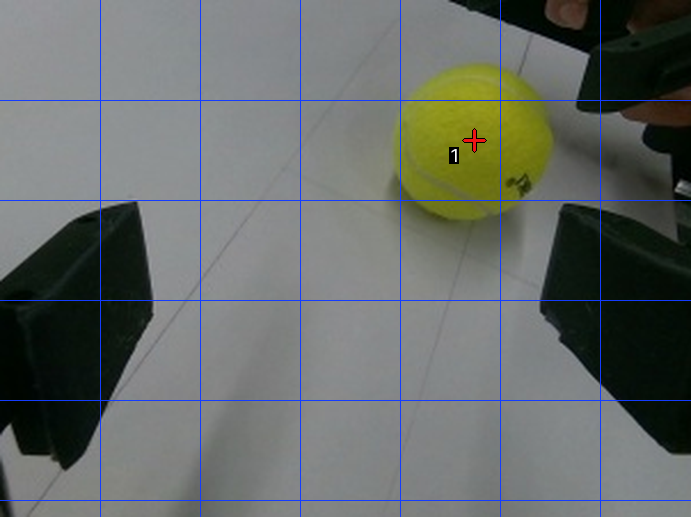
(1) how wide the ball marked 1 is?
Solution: Measured across, the ball marked 1 comes to 6.4 cm.
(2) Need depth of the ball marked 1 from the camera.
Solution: From the lens, the ball marked 1 is about 19.1 cm away.
